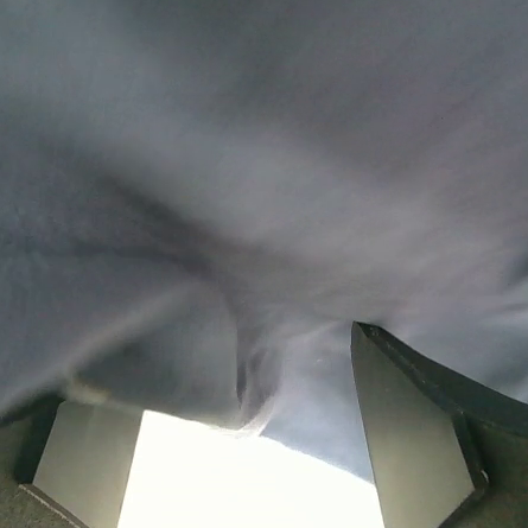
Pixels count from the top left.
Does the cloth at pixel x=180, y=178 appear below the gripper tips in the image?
no
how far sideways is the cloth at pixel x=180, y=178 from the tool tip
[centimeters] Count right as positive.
-1.4
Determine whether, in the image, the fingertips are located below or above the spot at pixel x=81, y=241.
below
